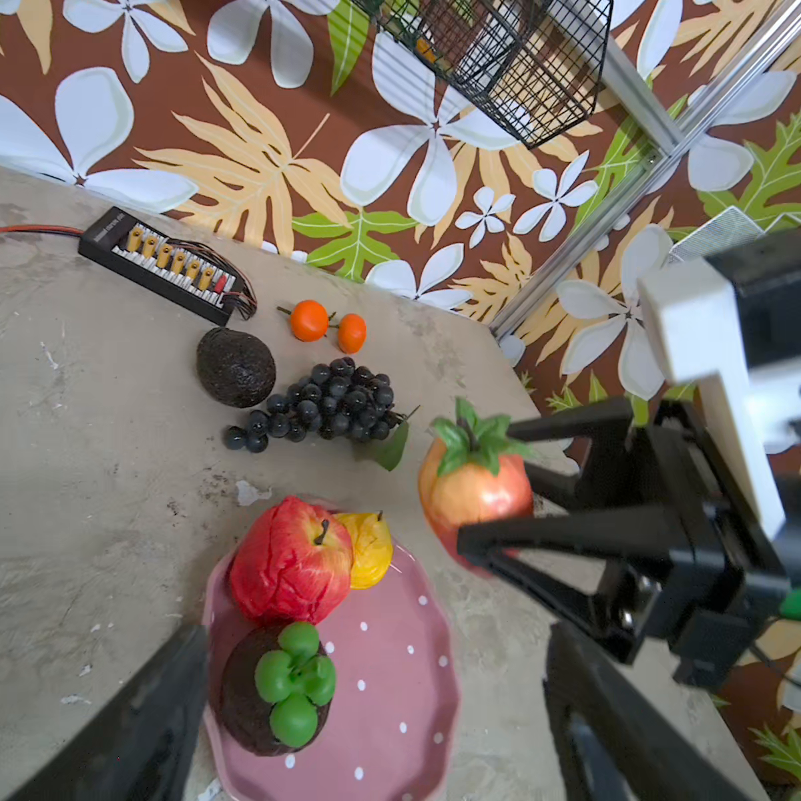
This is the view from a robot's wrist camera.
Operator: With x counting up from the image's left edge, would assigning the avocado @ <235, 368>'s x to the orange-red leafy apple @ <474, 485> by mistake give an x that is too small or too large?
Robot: too small
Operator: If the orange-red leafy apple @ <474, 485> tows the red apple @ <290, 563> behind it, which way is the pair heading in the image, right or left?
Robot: right
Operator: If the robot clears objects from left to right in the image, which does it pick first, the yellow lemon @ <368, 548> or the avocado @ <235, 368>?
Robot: the avocado
